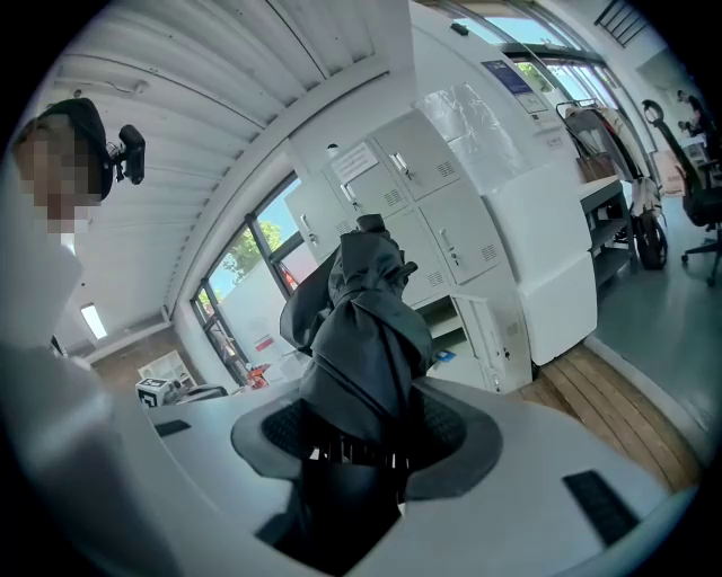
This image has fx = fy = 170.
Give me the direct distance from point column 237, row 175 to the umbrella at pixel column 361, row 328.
~224.7 cm
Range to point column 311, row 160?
~127.0 cm
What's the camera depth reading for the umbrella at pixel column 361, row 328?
~9.8 cm
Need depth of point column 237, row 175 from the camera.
~139.2 cm
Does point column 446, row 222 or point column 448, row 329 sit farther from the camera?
point column 448, row 329
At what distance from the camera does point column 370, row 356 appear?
~9.1 cm
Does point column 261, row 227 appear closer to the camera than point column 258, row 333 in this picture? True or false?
false
